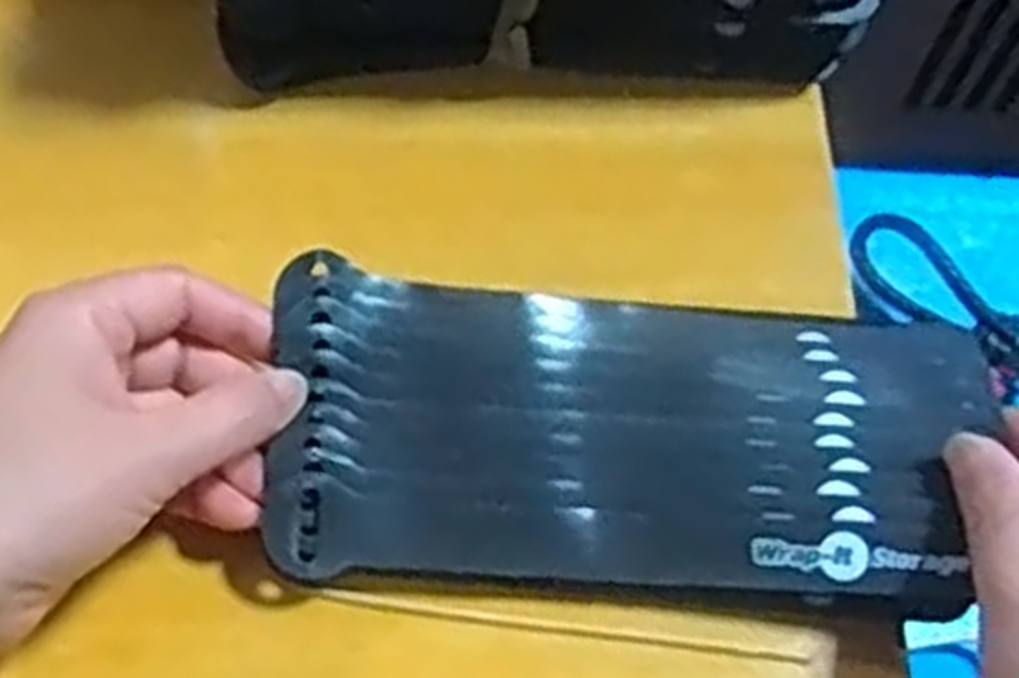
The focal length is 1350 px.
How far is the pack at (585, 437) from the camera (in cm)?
38.3
